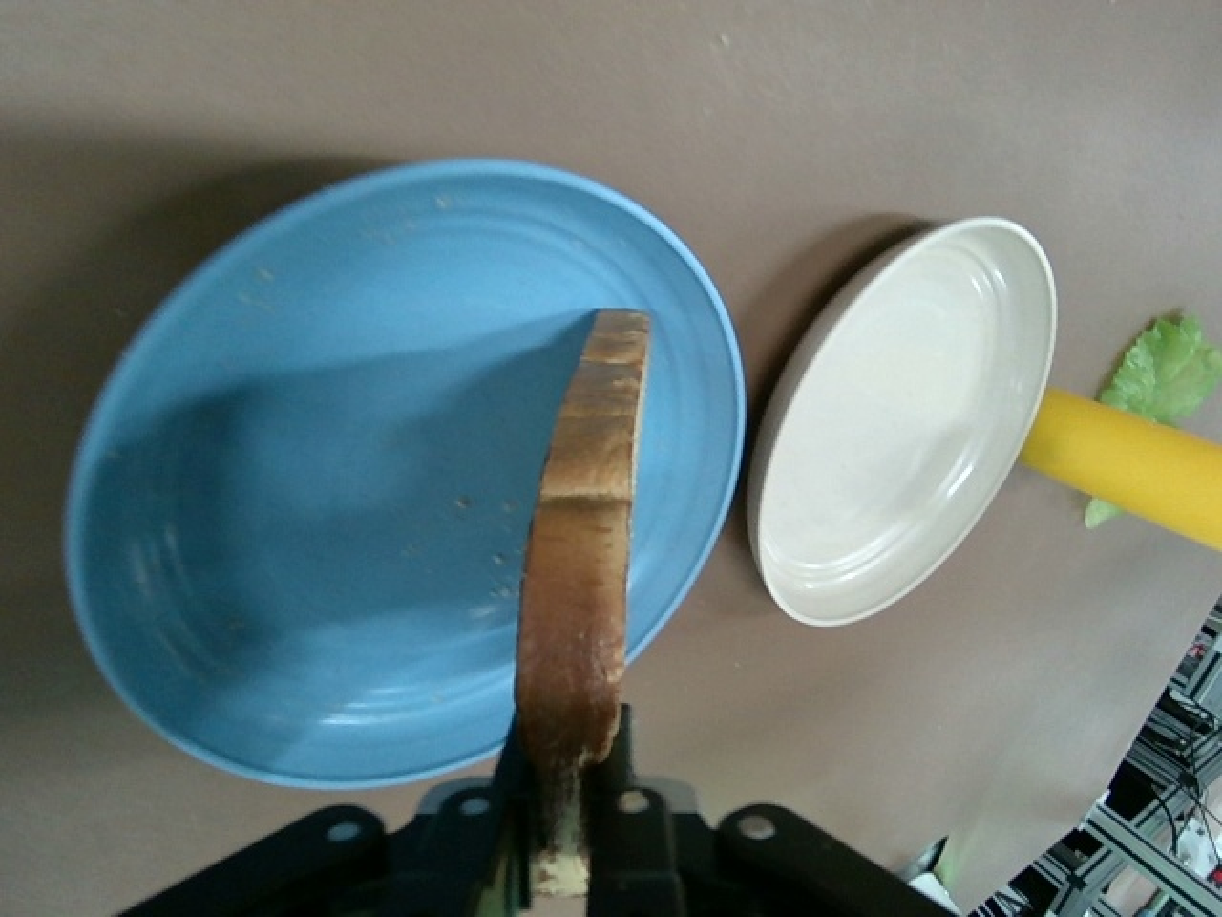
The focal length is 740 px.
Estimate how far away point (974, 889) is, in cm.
96.2
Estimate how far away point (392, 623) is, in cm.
24.4
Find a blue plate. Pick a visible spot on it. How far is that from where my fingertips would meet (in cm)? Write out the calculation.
Where the fingertips would meet: pixel (570, 746), depth ≈ 16.4 cm
Blue plate: pixel (312, 457), depth ≈ 20.4 cm
Forward = object depth - fingertip depth = 20.4 - 16.4 = 4.0 cm
Right of the fingertips ≈ -7.4 cm
Down from the fingertips ≈ -6.5 cm
Distance = sqrt(forward^2 + right^2 + down^2) = sqrt(4.0^2 + (-7.4)^2 + (-6.5)^2) = 10.6 cm
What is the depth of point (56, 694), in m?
0.198
